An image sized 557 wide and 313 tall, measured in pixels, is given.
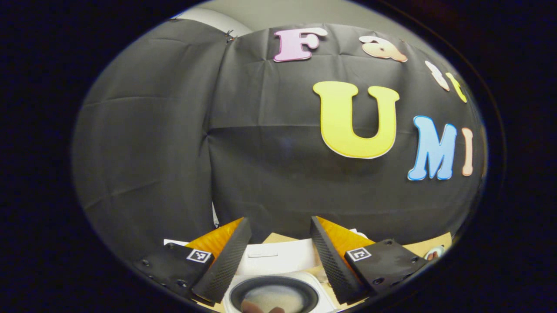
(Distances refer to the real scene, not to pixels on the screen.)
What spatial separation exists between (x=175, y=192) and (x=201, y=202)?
0.172 m

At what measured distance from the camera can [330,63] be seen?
0.448 meters

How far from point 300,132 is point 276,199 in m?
0.356

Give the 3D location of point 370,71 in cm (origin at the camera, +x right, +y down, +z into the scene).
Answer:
(38.9, -42.9, 38.4)

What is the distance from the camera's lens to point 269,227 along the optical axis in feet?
2.160

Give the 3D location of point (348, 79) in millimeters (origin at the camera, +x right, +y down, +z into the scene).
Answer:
(286, -378, 435)

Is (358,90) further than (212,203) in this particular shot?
No

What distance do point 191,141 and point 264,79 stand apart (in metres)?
0.505

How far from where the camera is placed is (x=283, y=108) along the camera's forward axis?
0.550m

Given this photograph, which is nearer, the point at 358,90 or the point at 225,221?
the point at 358,90

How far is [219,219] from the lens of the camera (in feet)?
2.539

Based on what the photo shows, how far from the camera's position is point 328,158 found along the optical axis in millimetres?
520

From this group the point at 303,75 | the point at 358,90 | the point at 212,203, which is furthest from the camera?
the point at 212,203

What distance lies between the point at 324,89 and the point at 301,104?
12.1 cm

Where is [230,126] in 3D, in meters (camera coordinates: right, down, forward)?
(-0.240, -0.186, 0.641)

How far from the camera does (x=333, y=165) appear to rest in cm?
51.9

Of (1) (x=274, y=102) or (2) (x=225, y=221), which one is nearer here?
(1) (x=274, y=102)

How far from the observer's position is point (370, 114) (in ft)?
1.415

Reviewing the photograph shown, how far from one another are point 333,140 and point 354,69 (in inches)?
15.18

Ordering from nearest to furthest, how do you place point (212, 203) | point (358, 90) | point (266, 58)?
point (358, 90)
point (266, 58)
point (212, 203)

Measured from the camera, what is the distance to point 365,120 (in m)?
0.446

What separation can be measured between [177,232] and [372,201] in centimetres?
96.0

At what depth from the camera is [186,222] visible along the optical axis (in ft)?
1.778
